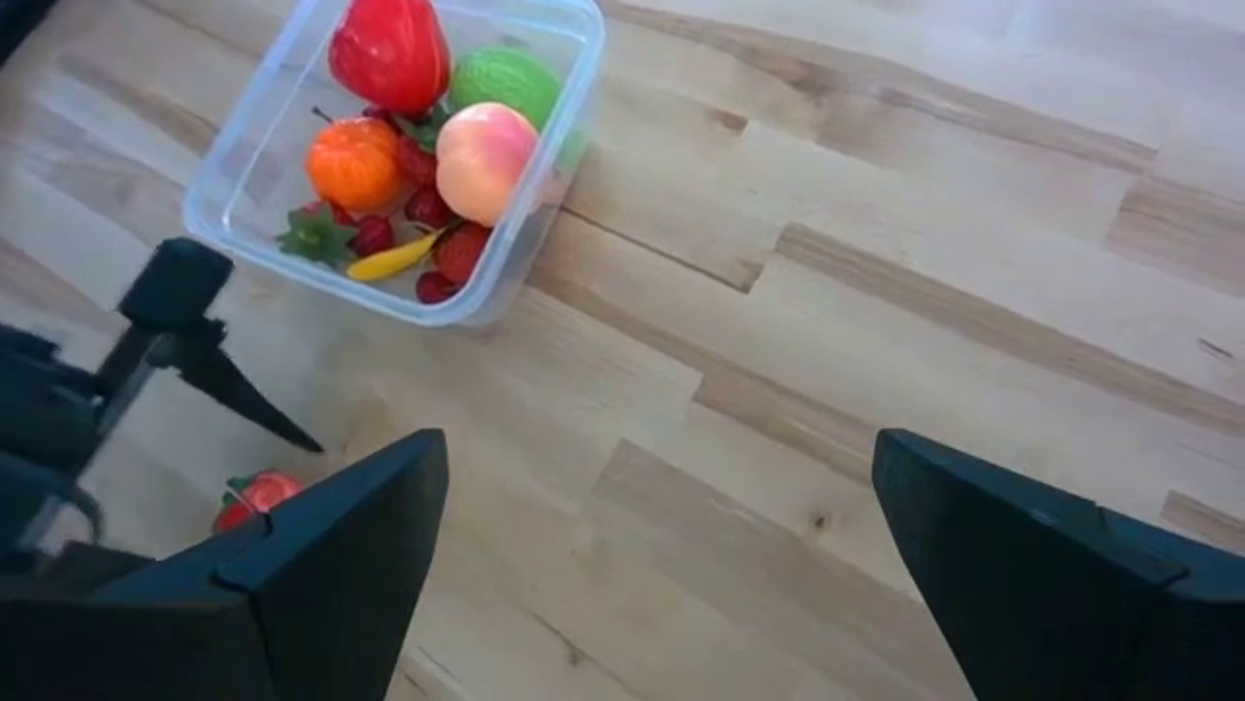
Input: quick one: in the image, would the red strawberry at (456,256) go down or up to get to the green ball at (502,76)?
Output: up
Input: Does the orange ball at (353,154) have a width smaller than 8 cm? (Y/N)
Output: Y
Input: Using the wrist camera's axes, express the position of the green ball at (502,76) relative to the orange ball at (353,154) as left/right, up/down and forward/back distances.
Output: 7.8 cm to the right, 3.5 cm up, 1.1 cm back
